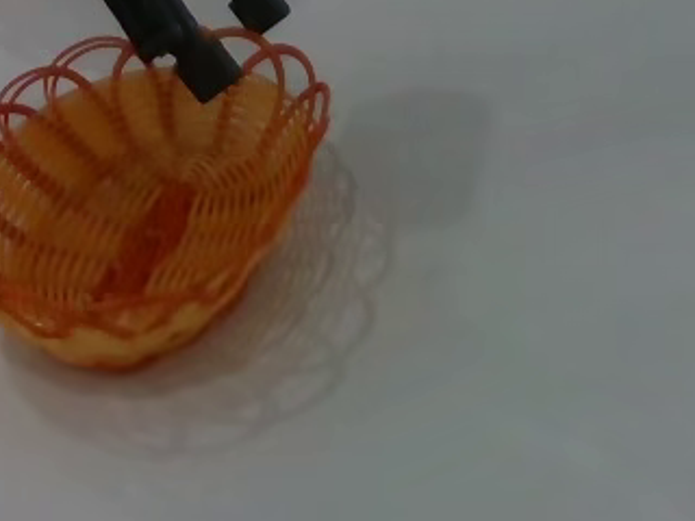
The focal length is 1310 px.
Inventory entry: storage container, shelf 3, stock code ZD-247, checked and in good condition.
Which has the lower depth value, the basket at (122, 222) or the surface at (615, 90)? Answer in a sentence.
The nearer to the camera, of the basket at (122, 222) and the surface at (615, 90), is the basket at (122, 222).
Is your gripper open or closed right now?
Your gripper is open, with a gap between its two fingers.
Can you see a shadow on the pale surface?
Yes, there is a shadow.
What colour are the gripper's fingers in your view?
Black
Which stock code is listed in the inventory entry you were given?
The stock code listed is ZD-247.
